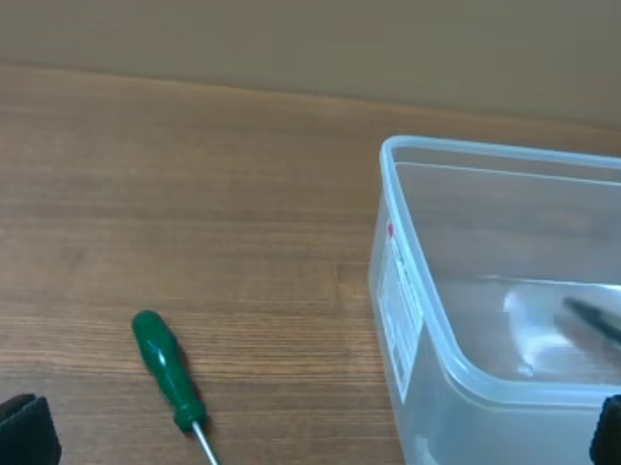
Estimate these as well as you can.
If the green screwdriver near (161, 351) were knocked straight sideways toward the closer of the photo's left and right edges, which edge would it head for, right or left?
left

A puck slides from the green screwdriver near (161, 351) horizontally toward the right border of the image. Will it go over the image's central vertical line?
yes

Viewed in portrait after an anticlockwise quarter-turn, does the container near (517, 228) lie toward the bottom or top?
top

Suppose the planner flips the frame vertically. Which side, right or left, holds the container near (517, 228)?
right

